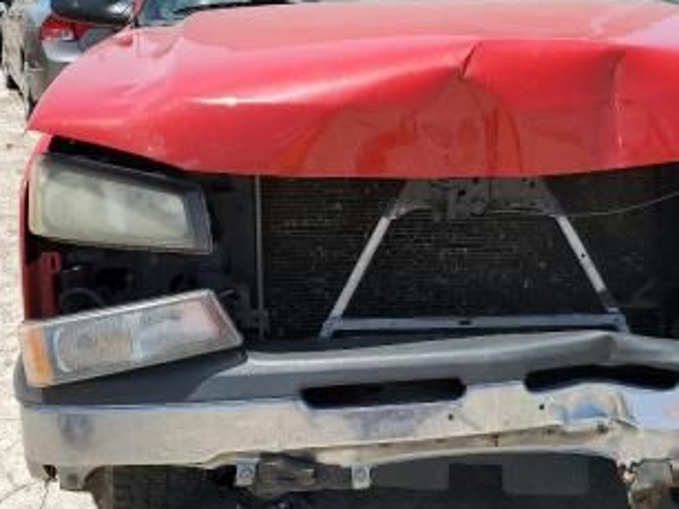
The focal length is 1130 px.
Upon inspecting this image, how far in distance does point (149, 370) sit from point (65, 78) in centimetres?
74

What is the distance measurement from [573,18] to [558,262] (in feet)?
2.02

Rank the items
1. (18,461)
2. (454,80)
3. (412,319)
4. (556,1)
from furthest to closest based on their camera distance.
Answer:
(18,461)
(556,1)
(412,319)
(454,80)

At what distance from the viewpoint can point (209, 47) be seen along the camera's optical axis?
8.68 ft

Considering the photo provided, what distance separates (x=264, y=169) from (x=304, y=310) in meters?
0.53

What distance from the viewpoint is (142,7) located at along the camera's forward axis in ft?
11.8

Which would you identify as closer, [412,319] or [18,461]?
[412,319]

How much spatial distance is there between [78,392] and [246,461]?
0.38 meters

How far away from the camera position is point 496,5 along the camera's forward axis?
3030 mm

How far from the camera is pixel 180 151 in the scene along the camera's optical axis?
2.28 meters

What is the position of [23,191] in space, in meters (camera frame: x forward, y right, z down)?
(2.56, -0.69, -0.14)

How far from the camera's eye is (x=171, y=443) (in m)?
2.41

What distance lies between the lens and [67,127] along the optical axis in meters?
2.36

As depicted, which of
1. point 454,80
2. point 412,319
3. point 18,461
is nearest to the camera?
point 454,80

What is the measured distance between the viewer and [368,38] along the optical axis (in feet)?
8.01

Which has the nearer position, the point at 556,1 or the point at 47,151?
the point at 47,151

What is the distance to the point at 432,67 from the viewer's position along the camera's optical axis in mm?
2242

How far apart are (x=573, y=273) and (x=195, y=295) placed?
36.1 inches

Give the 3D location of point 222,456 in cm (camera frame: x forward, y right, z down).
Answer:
(242, -24, 43)

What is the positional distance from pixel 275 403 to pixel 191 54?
0.83 metres

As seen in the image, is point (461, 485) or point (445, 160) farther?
point (461, 485)

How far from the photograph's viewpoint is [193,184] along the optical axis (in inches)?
96.6

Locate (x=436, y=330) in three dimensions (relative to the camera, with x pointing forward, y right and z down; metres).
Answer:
(2.63, 0.23, 0.18)
